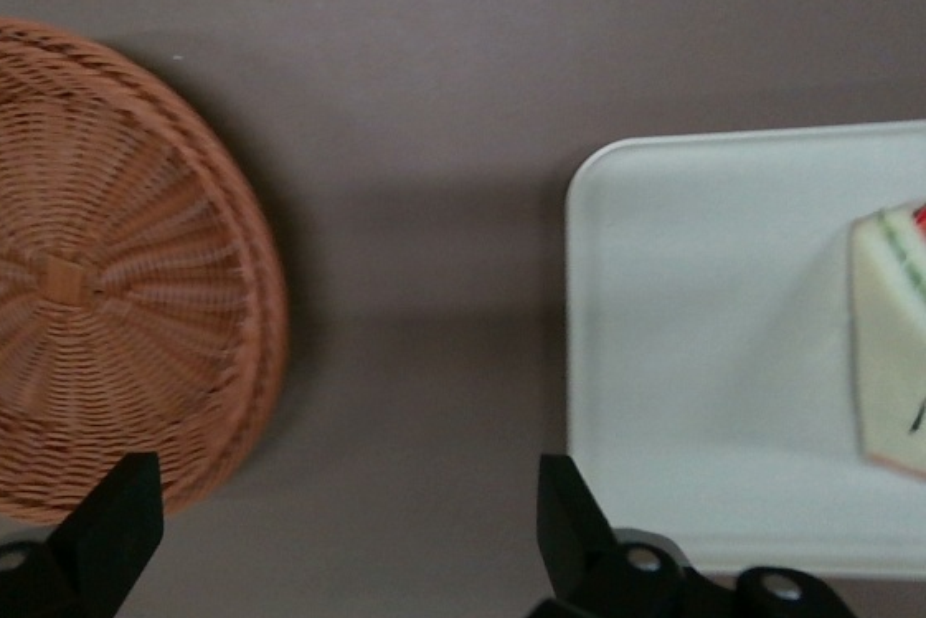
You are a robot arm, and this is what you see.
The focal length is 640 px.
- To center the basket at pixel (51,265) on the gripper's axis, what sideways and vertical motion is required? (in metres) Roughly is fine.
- Move 0.20 m to the left and 0.01 m up.
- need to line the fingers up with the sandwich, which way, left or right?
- It's right for the sandwich.
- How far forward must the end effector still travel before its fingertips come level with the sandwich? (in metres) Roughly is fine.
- 0.18 m from the fingertips.
